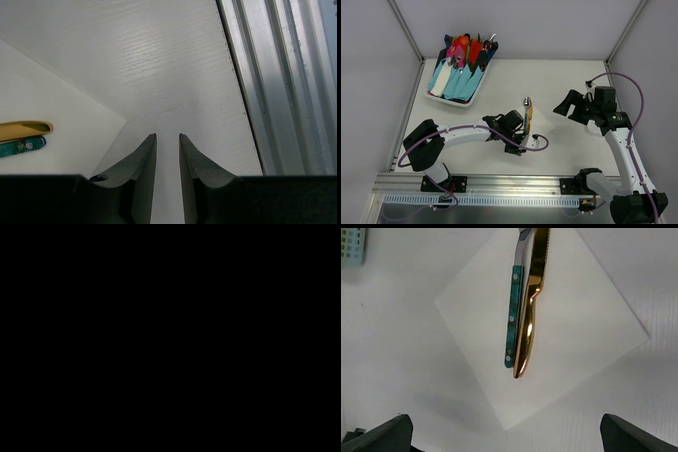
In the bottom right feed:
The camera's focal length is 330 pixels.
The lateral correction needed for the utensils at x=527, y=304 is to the right.
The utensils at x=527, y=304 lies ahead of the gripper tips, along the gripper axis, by 21.4 centimetres.
